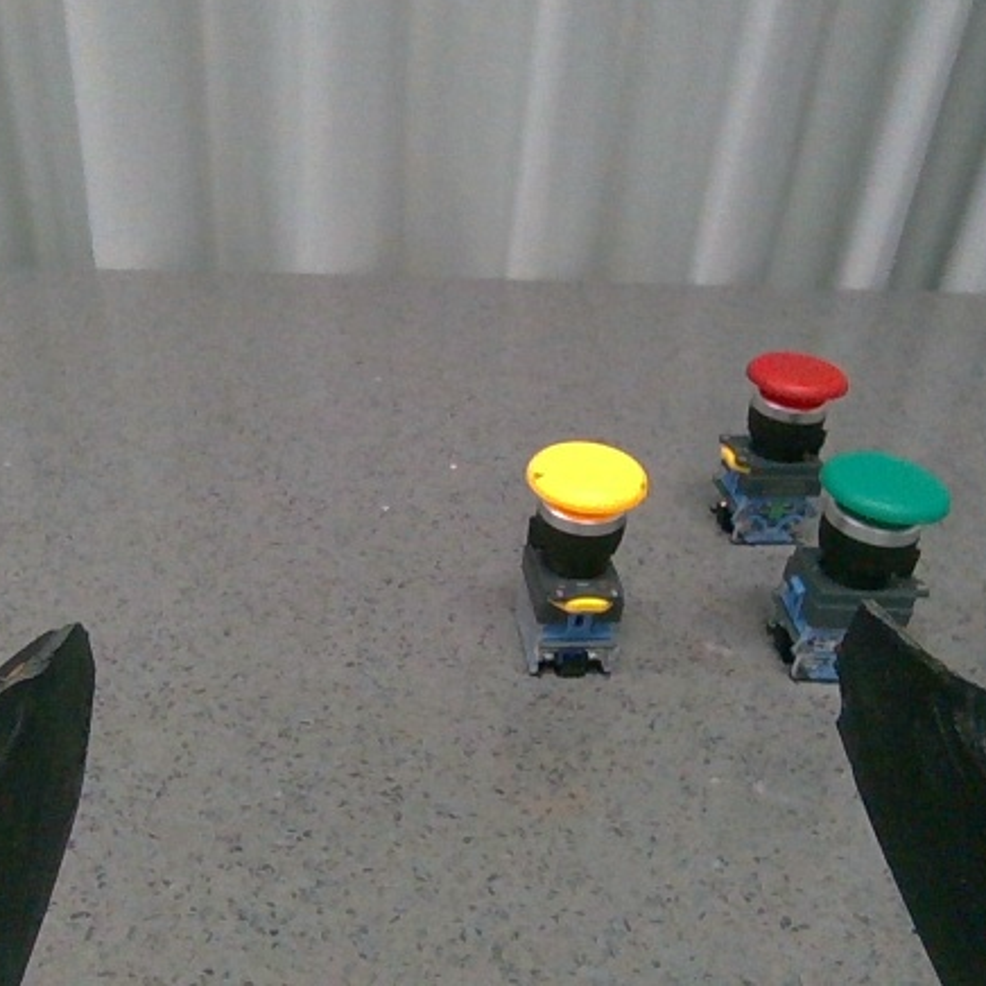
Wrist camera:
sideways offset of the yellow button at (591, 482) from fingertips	6 cm right.
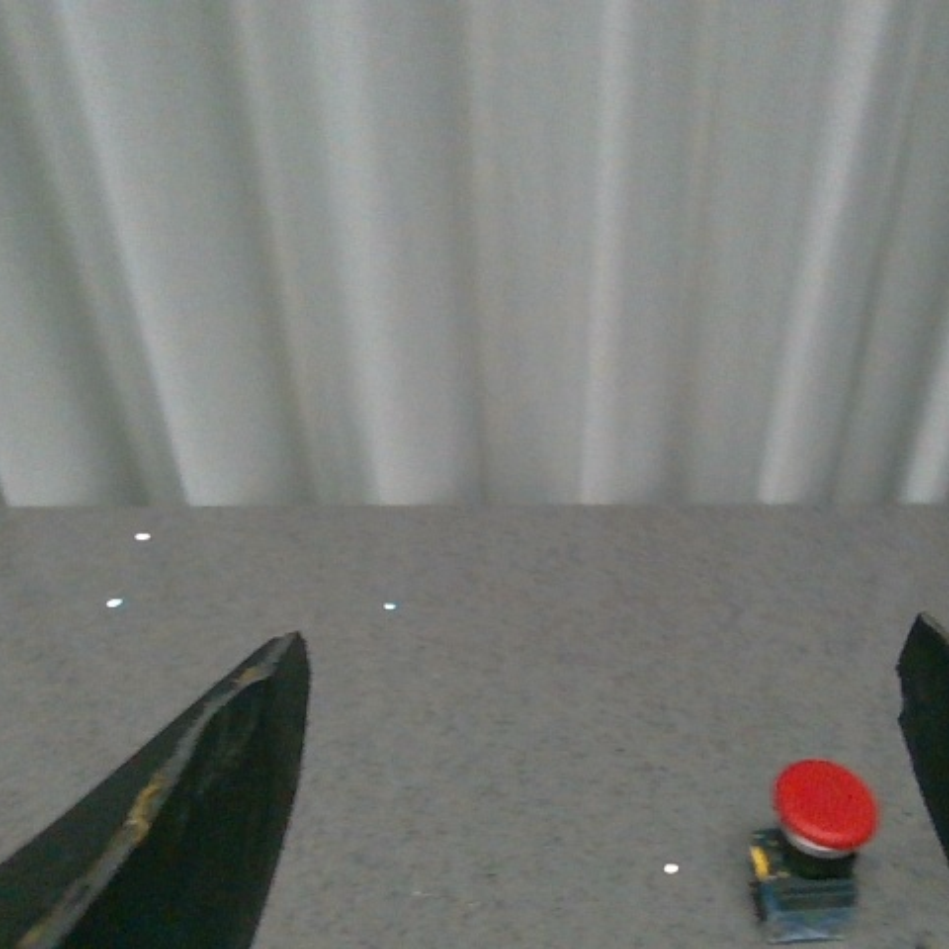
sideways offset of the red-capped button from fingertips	11 cm right.
